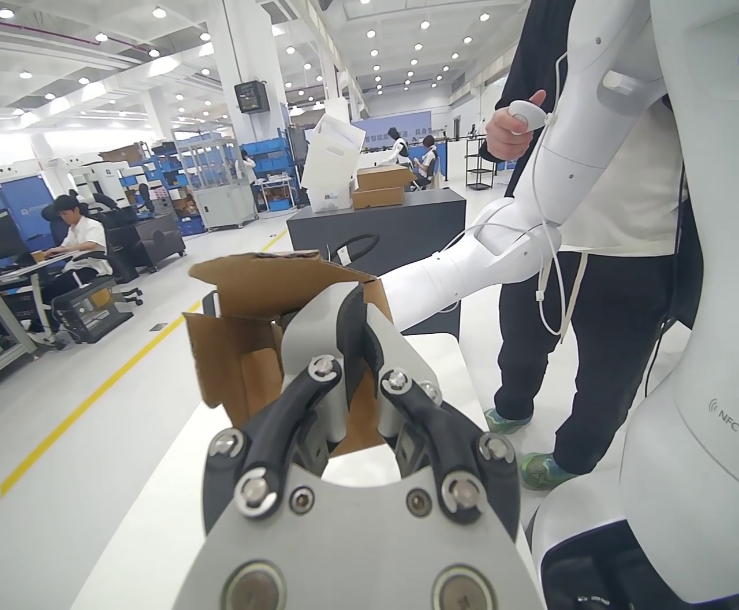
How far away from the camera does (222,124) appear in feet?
20.443

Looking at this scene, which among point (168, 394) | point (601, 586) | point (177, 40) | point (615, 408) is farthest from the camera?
point (177, 40)

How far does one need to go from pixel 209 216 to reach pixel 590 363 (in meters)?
6.508

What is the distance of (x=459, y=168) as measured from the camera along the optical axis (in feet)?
20.607

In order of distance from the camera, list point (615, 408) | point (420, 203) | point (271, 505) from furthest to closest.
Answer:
point (420, 203) > point (615, 408) > point (271, 505)

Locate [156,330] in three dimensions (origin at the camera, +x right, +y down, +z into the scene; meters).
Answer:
(-1.747, 0.188, 2.297)

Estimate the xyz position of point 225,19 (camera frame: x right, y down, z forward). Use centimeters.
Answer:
(-285.8, -608.8, 531.2)

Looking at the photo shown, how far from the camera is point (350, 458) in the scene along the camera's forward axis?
457 mm

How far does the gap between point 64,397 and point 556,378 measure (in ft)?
9.723

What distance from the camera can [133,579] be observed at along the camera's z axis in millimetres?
333

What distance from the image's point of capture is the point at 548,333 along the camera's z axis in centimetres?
83.9

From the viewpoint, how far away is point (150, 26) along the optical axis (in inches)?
195.91

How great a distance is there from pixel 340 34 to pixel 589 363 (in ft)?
27.941

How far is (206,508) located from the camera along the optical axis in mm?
62

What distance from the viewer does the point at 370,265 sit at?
1.219 m

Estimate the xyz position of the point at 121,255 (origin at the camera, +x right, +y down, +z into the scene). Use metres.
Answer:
(-3.034, -0.672, 3.357)

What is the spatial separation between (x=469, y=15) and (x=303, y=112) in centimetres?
430.4

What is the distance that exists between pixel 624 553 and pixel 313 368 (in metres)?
0.973

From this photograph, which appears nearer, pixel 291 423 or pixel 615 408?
pixel 291 423

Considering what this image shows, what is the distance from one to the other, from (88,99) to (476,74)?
857.3 cm

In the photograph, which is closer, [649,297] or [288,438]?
[288,438]

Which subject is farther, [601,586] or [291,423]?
[601,586]

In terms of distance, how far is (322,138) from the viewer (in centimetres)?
108.5
